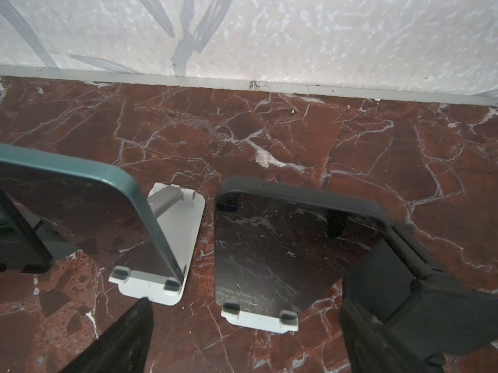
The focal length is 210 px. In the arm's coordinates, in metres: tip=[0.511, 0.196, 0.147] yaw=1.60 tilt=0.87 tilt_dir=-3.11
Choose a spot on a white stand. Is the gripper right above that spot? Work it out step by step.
White stand: pixel (283, 324)
Where the gripper would land: (246, 299)
Offset right in the picture ≈ 0.031 m
Offset up in the picture ≈ -0.019 m
Picture right, in the arm's axes = (cos(yaw), sin(yaw)) = (cos(1.60), sin(1.60)) = (-0.029, 1.000)
Picture up, in the arm's axes = (-sin(yaw), cos(yaw)) = (-1.000, -0.029)
Move = offset right × picture right + offset up × picture up = 0.031 × (-0.029, 1.000) + (-0.019) × (-1.000, -0.029) = (0.018, 0.032) m
Target = tip + move = (0.511, 0.196) + (0.018, 0.032) = (0.529, 0.228) m
Length of the move = √(0.018² + 0.032²) = 0.037 m
Lined up (within 0.02 m)? 0.037 ≥ 0.02, so no
